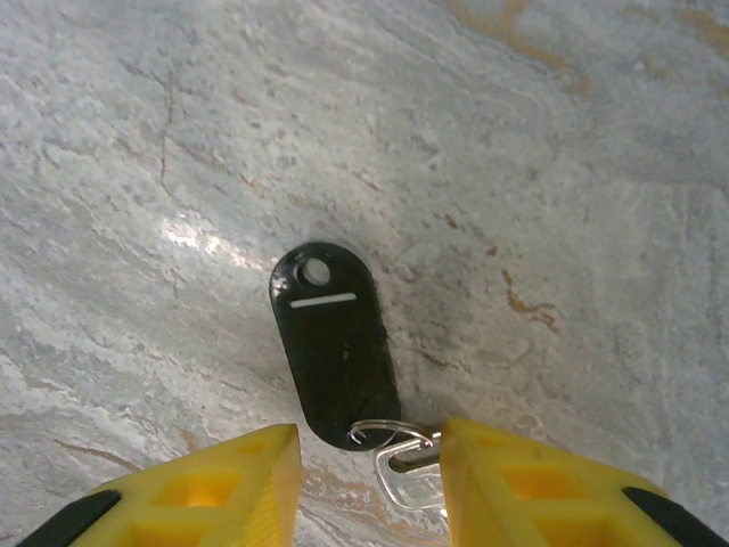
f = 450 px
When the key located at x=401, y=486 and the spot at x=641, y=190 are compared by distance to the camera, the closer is the spot at x=641, y=190.
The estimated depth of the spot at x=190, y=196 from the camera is 9.0 centimetres.
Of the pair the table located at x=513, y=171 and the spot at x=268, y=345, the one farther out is the spot at x=268, y=345.
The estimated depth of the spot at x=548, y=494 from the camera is 7.3 centimetres.
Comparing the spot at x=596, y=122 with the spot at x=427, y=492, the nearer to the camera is the spot at x=596, y=122.
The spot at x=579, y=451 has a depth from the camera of 9.5 centimetres.
